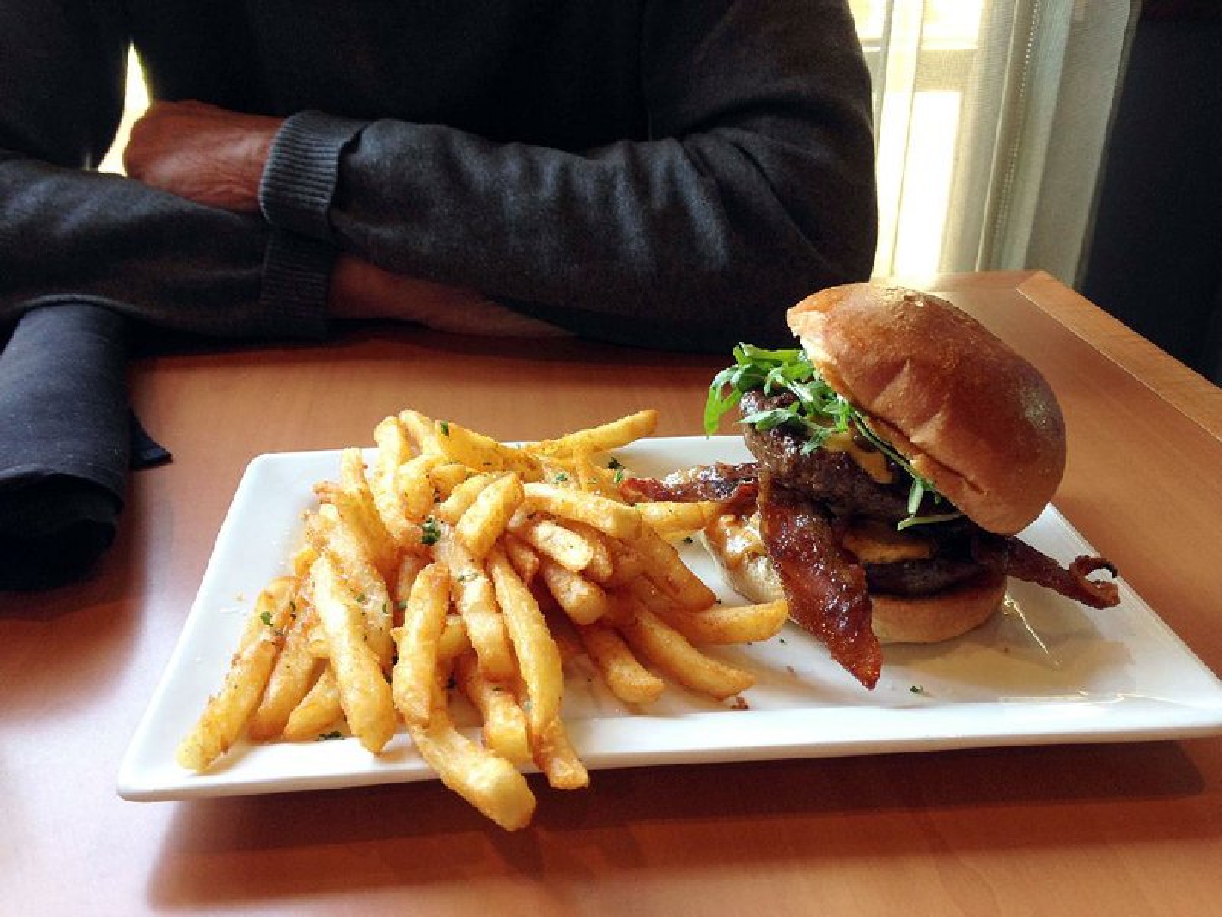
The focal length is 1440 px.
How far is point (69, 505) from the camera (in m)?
0.54
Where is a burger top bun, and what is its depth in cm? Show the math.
Location: (940, 396)
Opposite edges: (821, 292), (1053, 491)
Apparent span = √((1053 − 821)² + (491 − 292)²) = 306 px
Real span ≈ 11.0 cm
Depth = focal length × real span ÷ apparent span = 1440 × 11.0 ÷ 306 = 51.8 cm
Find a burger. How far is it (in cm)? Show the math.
Location: (885, 473)
Opposite edges: (711, 390), (1114, 587)
Apparent span = √((1114 − 711)² + (587 − 390)²) = 449 px
Real span ≈ 16.6 cm
Depth = focal length × real span ÷ apparent span = 1440 × 16.6 ÷ 449 = 53.2 cm
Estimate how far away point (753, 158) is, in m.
0.72
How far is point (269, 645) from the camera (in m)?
0.48
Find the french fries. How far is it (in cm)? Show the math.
Location: (477, 607)
Opposite edges: (229, 667), (779, 602)
Apparent span = √((779 − 229)² + (667 − 602)²) = 554 px
Real span ≈ 18.8 cm
Depth = focal length × real span ÷ apparent span = 1440 × 18.8 ÷ 554 = 48.9 cm
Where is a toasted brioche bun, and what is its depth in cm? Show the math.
Location: (886, 607)
Opposite edges: (709, 552), (987, 619)
Apparent span = √((987 − 709)² + (619 − 552)²) = 286 px
Real span ≈ 10.5 cm
Depth = focal length × real span ÷ apparent span = 1440 × 10.5 ÷ 286 = 52.9 cm
